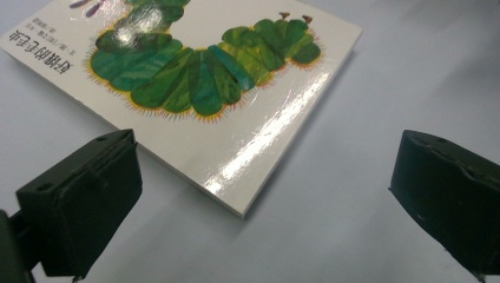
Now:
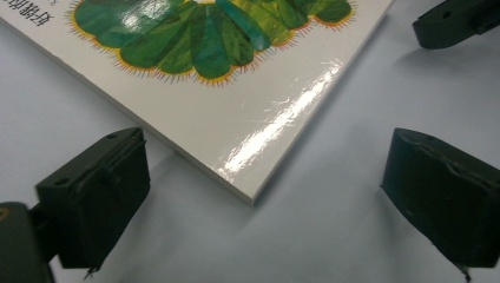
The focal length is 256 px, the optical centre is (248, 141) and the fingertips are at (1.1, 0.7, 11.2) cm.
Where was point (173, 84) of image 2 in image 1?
[176, 121]
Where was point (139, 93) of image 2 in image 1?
[148, 130]
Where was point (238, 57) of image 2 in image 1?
[228, 96]
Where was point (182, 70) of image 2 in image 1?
[182, 109]
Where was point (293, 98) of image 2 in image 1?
[274, 129]
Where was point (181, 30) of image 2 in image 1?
[180, 74]
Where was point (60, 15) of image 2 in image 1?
[79, 64]
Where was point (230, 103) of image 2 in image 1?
[223, 136]
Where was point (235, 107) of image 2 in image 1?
[227, 139]
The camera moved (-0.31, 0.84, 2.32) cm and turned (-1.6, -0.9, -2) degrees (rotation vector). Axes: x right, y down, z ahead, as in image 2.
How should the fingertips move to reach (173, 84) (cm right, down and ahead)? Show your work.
Match in image 1: (176, 121)
Lens distortion: small
Without the rotation = (176, 121) rotated by (1.6, 0.9, 2) degrees = (181, 111)
Disparity in y = 111 - 84 = 27 px
Pixels from centre = 111 - 141 = -30 px
Depth = (focal length * move down - pixels from centre * move ahead) / disparity = (256 * 0.84 - (-30) * 2.32) / 27 = (215.04 - (-69.6)) / 27 = 284.64 / 27 = 10.5 cm
Right of the camera = (x - centre x) * depth / focal length = (173 - 248) * 10.5 / 256 = -3.1 cm
Down from the camera = (y - centre y) * depth / focal length = (84 - 141) * 10.5 / 256 = -2.3 cm
From the fingertips = (right, down, depth) - fingertips = (-3.1, -2.3, 10.5) - (1.1, 0.7, 11.2) = (-4.2, -3.0, -0.7) cm
Between the fingers? no
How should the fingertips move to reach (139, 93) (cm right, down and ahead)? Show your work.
Match in image 1: (148, 130)
Lens distortion: small
Without the rotation = (148, 130) rotated by (1.6, 0.9, 2) degrees = (153, 120)
Disparity in y = 120 - 93 = 27 px
Pixels from centre = 120 - 141 = -21 px
Depth = (focal length * move down - pixels from centre * move ahead) / disparity = (256 * 0.84 - (-21) * 2.32) / 27 = (215.04 - (-48.72)) / 27 = 263.76 / 27 = 9.8 cm
Right of the camera = (x - centre x) * depth / focal length = (139 - 248) * 9.8 / 256 = -4.2 cm
Down from the camera = (y - centre y) * depth / focal length = (93 - 141) * 9.8 / 256 = -1.8 cm
From the fingertips = (right, down, depth) - fingertips = (-4.2, -1.8, 9.8) - (1.1, 0.7, 11.2) = (-5.3, -2.5, -1.4) cm
Between the fingers? no
